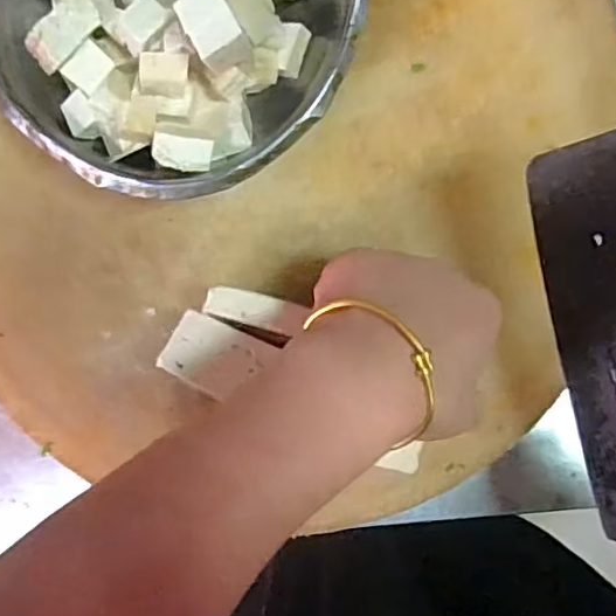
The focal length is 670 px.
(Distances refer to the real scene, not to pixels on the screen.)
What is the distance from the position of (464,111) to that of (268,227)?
0.418ft

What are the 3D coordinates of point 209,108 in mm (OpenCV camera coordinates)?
(-57, -110, 381)

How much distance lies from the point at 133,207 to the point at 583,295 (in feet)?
0.84

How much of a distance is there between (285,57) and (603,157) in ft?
0.59

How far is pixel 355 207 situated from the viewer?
1.335 ft

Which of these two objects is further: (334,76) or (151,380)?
(151,380)

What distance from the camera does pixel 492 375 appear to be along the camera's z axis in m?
0.38

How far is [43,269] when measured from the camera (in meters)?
0.41

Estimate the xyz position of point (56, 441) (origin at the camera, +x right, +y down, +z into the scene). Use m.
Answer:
(-0.154, 0.082, 0.392)

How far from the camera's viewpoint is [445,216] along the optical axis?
0.40m

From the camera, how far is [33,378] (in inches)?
15.49

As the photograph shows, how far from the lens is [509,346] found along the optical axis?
0.38m

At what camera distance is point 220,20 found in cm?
33.1

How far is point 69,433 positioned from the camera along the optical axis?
1.288 ft

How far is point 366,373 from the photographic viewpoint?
10.49 inches

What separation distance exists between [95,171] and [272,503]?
0.21 m

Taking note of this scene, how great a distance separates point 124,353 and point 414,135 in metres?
0.21

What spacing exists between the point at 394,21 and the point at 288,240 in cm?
13.4

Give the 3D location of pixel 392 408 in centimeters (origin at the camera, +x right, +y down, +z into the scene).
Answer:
(3.2, 4.1, 26.8)
